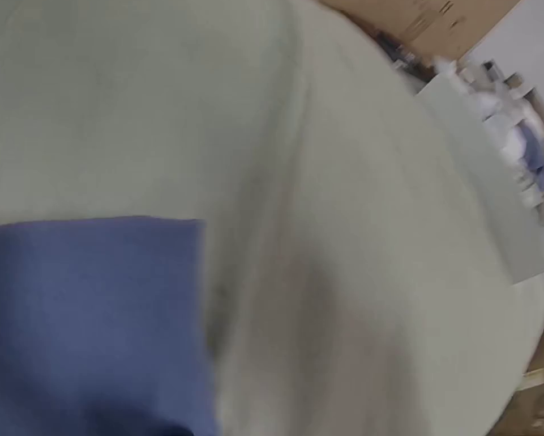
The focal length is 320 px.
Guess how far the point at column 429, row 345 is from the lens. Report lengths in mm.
Roughly 186 millimetres
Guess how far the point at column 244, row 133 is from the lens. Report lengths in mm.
Roughly 185 millimetres
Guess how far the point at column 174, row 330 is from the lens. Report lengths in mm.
Roughly 109 millimetres
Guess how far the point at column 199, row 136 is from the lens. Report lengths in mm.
Roughly 167 millimetres
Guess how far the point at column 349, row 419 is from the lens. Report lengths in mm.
Roughly 131 millimetres
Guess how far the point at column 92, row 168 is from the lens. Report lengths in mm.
Roughly 128 millimetres
